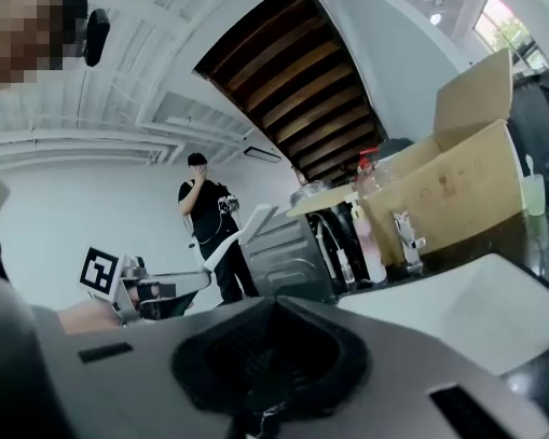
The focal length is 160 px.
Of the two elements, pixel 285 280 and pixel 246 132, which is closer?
pixel 285 280

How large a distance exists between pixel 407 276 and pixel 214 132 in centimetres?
247.6

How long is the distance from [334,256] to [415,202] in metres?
0.500

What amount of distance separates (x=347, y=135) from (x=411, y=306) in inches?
90.27

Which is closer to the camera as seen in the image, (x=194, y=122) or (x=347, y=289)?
(x=347, y=289)

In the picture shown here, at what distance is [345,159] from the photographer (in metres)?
2.262

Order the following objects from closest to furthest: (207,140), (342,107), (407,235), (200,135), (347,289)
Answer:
(407,235) → (347,289) → (342,107) → (200,135) → (207,140)

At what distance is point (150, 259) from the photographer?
5.286ft

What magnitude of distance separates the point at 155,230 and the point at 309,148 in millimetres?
2350

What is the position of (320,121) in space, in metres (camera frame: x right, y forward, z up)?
(0.596, 1.846, 1.254)

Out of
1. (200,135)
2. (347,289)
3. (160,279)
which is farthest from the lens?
(200,135)

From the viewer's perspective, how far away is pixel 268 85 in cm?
142.3

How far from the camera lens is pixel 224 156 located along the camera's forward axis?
286.4cm

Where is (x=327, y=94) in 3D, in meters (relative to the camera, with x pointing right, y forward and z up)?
(0.607, 1.529, 1.426)

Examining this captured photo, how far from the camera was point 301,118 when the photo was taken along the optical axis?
1.792 meters

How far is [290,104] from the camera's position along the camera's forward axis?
158.2 centimetres

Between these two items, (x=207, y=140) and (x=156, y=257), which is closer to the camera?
(x=156, y=257)

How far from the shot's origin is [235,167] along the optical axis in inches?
127.19

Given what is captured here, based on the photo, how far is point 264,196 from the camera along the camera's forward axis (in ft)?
11.885

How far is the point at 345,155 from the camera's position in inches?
88.64

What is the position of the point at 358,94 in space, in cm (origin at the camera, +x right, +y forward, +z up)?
(94.6, 142.4, 139.5)

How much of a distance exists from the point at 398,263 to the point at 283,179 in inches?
163.13

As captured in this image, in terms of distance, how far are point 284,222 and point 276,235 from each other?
0.090 m
